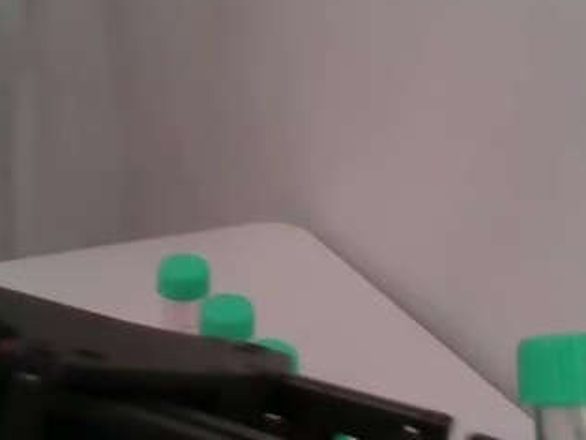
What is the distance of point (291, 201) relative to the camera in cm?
85.2

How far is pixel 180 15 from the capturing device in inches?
37.15

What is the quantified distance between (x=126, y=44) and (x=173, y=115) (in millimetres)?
102

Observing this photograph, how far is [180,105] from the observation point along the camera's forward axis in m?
0.97

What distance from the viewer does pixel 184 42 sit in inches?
37.24

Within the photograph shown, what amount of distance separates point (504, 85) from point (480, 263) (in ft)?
0.37

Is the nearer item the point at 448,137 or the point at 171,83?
the point at 448,137

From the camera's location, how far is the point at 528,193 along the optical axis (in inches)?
24.57

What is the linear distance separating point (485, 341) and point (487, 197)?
90mm

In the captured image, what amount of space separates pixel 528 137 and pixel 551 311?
0.10 metres

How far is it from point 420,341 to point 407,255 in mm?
61

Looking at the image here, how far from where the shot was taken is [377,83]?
728 millimetres

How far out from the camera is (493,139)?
2.106 ft

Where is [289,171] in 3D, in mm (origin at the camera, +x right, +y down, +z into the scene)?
(-3, -36, 843)

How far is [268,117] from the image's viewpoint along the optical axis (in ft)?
2.80

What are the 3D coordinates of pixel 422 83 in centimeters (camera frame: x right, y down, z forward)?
(7.9, -8.4, 68.8)

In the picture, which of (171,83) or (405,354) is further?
(171,83)

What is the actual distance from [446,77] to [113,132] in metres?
0.51

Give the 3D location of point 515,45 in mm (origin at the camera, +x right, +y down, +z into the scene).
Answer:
(121, -95, 610)

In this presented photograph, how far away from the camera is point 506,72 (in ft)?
2.04
